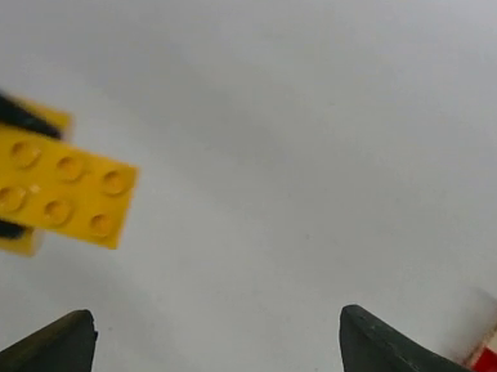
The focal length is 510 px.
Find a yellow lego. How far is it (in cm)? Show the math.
Location: (16, 175)
Opposite edges: (24, 225), (50, 138)
Size in the image = √((50 - 24)² + (225 - 138)²) = 91 px
Real size ≈ 3.2 cm
Depth = focal length · real size / size in the image = 510 · 3.2 / 91 = 17.9 cm
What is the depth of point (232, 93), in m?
0.474
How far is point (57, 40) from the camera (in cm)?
53.0
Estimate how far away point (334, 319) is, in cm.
39.8
